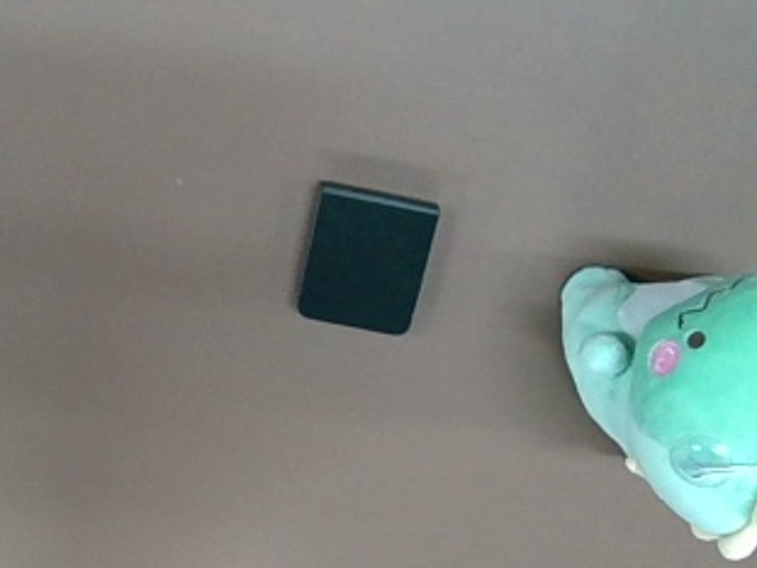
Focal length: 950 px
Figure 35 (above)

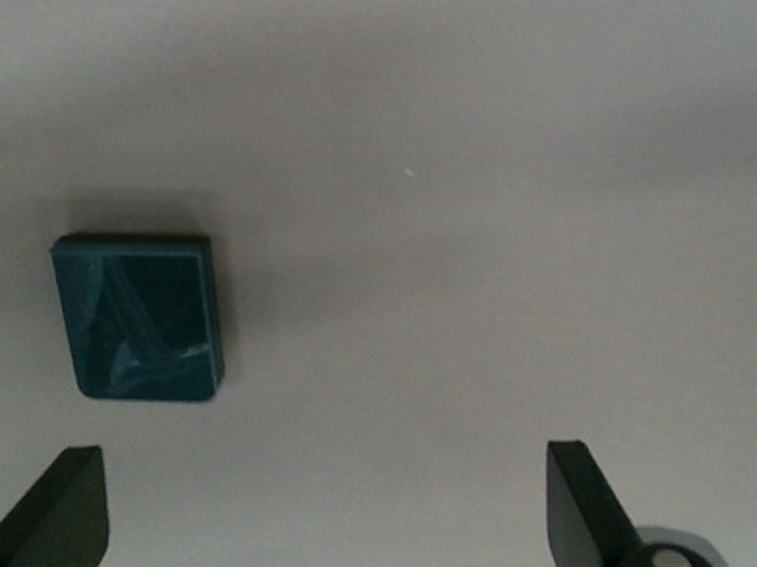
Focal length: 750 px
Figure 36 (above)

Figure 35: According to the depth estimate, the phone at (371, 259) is 568 millimetres from the camera.
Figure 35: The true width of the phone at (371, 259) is 73 millimetres.
